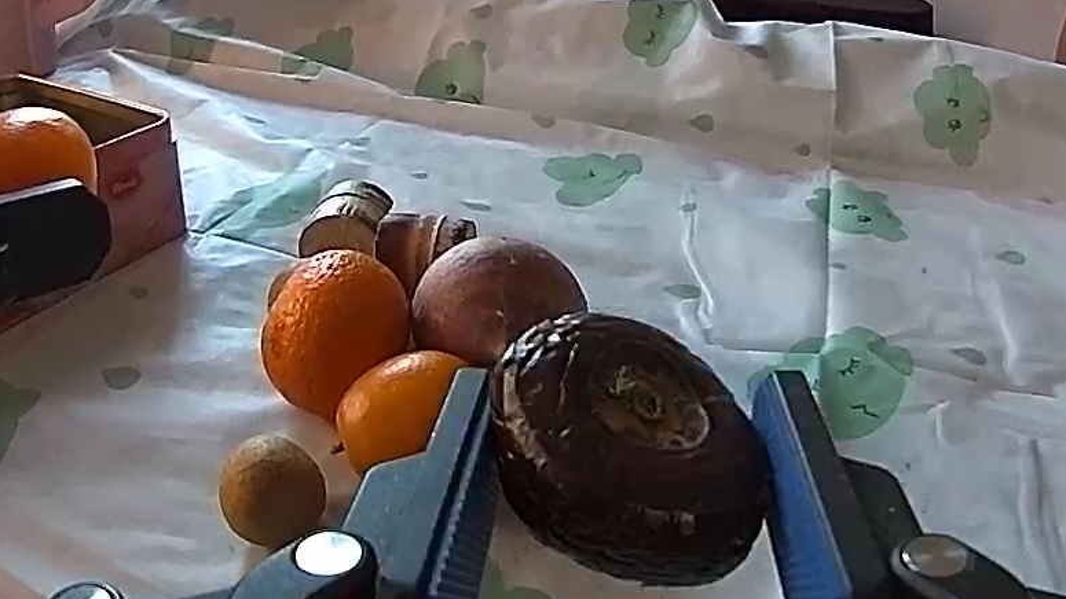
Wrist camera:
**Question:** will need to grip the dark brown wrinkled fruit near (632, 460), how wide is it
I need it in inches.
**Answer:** 1.3 inches

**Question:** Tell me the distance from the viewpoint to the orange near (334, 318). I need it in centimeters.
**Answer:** 20.7 centimeters

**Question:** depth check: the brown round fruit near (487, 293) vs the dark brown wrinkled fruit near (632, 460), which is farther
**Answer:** the brown round fruit

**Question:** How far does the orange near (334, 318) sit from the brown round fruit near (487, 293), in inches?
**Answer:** 1.6 inches

